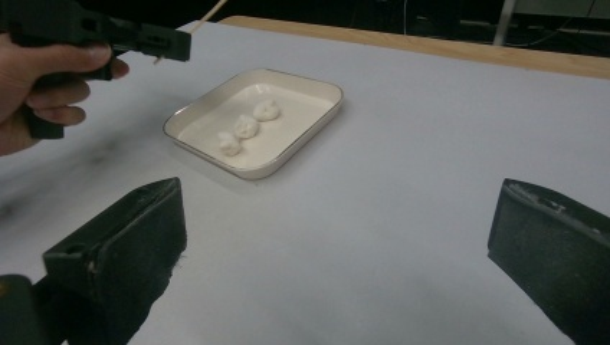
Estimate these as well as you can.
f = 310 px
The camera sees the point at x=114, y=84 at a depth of 0.466 metres.
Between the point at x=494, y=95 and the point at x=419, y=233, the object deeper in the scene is the point at x=494, y=95.
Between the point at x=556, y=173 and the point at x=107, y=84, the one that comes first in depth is the point at x=556, y=173.
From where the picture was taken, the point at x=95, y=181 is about 0.299 metres away.
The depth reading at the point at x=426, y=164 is 0.255 metres.
